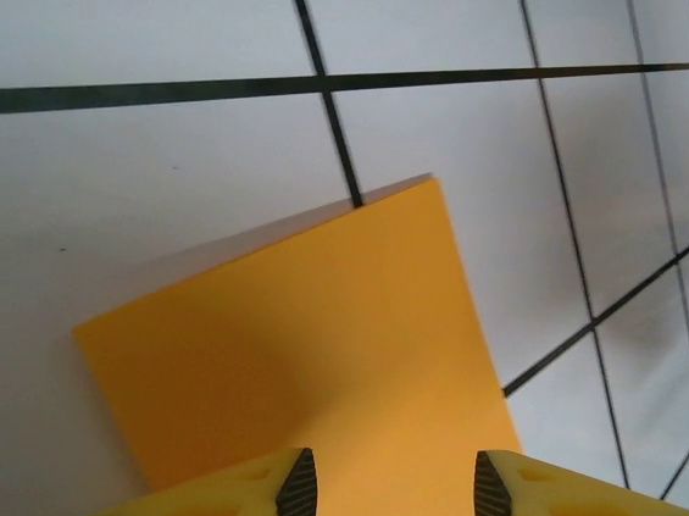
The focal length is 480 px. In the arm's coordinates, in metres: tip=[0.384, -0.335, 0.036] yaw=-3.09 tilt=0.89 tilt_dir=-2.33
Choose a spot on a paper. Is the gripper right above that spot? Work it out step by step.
Paper: at (317, 366)
Spot straight below the gripper: (325, 451)
Offset right in the image: about -0.002 m
Offset up in the image: about 0.020 m
Image right, in the arm's axes = (cos(yaw), sin(yaw)) = (cos(-3.09), sin(-3.09)) = (-0.999, -0.052)
Image up, in the arm's axes = (-sin(yaw), cos(yaw)) = (0.052, -0.999)
Move = offset right * image right + offset up * image up = -0.002 * (-0.999, -0.052) + 0.020 * (0.052, -0.999) = (0.003, -0.020) m
Target = tip + move = (0.384, -0.335) + (0.003, -0.020) = (0.387, -0.355) m
Distance to move = sqrt(0.003^2 + (-0.020)^2) = 0.02022 m
Lined up (within 0.02 m)? 0.02022 >= 0.02, so no
